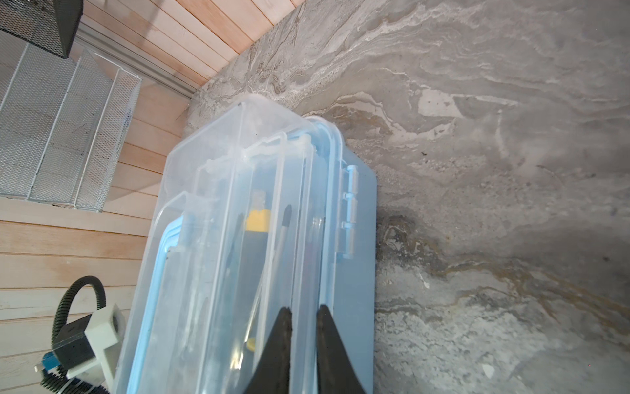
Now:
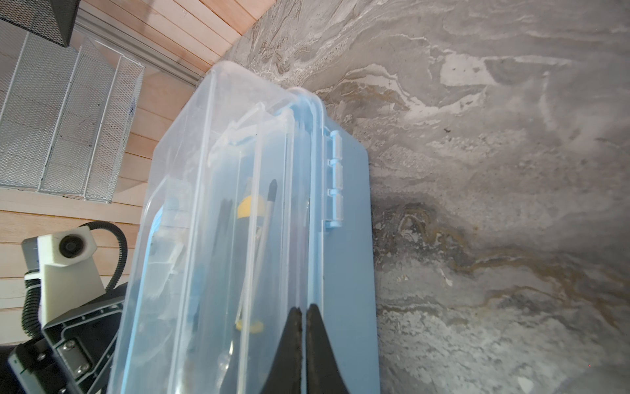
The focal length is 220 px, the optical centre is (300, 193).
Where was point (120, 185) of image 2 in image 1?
[111, 194]
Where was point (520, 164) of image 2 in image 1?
[481, 184]
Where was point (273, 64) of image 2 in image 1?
[270, 84]
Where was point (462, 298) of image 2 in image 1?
[438, 298]
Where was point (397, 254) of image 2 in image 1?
[382, 261]
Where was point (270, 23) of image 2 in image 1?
[268, 46]
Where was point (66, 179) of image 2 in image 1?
[56, 188]
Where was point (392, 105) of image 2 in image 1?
[378, 129]
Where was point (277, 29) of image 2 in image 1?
[273, 52]
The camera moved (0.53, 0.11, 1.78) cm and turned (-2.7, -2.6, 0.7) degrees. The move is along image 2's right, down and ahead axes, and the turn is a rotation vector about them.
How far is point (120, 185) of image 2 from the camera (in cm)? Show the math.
Match in image 1: (111, 194)
Lens distortion: small
With the camera's turn undone = (111, 194) rotated by (2.7, 2.6, -0.7) degrees = (128, 186)
Disparity in x = 128 - 120 = 8 px, too small to triangulate
Depth by eye: about 61.6 cm
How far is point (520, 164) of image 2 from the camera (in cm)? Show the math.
Match in image 1: (481, 184)
Lens distortion: small
With the camera's turn undone = (481, 184) rotated by (2.7, 2.6, -0.7) degrees = (499, 171)
Disparity in x = 499 - 520 = -21 px
Pixels from centre = 499 - 300 = 199 px
Depth = (focal length * move right - pixels from centre * move ahead) / disparity = (220 * 0.53 - 199 * 1.78) / (-21) = (116.6 - 354.22) / (-21) = -237.62 / (-21) = 11.3 cm
